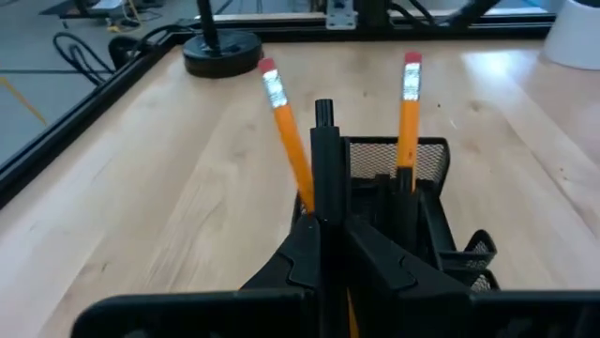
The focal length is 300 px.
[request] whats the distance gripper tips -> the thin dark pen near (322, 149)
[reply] 2.8 cm
